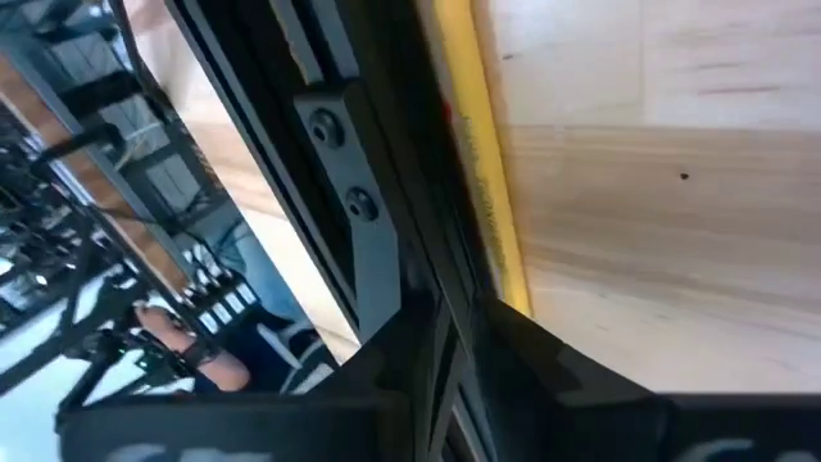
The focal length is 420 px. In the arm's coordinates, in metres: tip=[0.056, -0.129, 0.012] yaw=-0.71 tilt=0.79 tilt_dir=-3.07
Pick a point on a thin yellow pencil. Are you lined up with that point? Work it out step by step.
Thin yellow pencil: pixel (477, 154)
Going straight down, the gripper lands at: (497, 246)
Offset right in the picture ≈ -0.012 m
Offset up in the picture ≈ 0.026 m
Picture right, in the arm's axes = (cos(yaw), sin(yaw)) = (cos(-0.71), sin(-0.71)) = (0.758, -0.652)
Picture up, in the arm's axes = (-sin(yaw), cos(yaw)) = (0.652, 0.758)
Move = offset right * picture right + offset up * picture up = -0.012 * (0.758, -0.652) + 0.026 * (0.652, 0.758) = (0.008, 0.028) m
Goal = tip + move = (0.056, -0.129) + (0.008, 0.028) = (0.064, -0.101) m
Length of the move = sqrt(0.008^2 + 0.028^2) = 0.029 m
Lined up (within 0.02 m)? 0.029 >= 0.02, so no
